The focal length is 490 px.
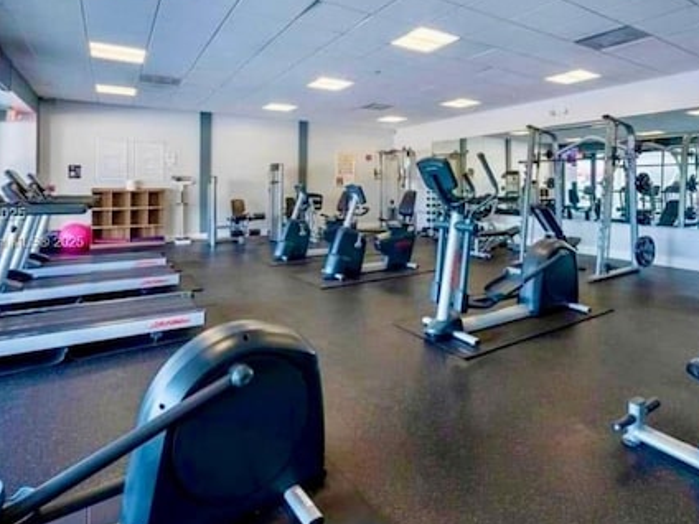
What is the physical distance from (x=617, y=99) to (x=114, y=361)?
23.0 ft

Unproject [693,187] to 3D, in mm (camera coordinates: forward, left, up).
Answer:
(7159, -5470, 1189)

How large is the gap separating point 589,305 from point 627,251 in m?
3.44

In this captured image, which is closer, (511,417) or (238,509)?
(238,509)

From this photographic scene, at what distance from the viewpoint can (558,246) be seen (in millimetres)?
4166

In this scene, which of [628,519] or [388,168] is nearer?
[628,519]

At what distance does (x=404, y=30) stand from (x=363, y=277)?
2.86 meters

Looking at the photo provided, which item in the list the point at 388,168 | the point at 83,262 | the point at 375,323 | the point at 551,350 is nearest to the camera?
the point at 551,350

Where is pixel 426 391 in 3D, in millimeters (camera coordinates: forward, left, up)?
(2758, -442, -728)

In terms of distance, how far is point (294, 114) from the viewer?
10328mm

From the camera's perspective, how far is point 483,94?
772cm

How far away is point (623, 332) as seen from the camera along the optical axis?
144 inches

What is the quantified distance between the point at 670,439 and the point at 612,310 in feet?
8.34

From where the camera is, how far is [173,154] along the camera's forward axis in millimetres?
10232

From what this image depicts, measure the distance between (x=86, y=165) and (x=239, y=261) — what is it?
13.6ft

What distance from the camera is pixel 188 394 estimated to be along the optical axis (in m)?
1.44

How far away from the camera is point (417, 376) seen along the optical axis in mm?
2979

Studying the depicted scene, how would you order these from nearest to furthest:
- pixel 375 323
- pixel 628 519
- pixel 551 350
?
pixel 628 519
pixel 551 350
pixel 375 323

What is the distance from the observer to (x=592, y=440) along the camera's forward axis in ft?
7.01

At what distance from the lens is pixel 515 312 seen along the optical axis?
409 centimetres

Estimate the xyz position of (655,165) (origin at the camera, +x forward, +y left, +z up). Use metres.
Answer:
(10.58, -7.14, 2.25)

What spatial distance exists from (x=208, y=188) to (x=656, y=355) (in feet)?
29.7

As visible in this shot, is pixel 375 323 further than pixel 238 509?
Yes
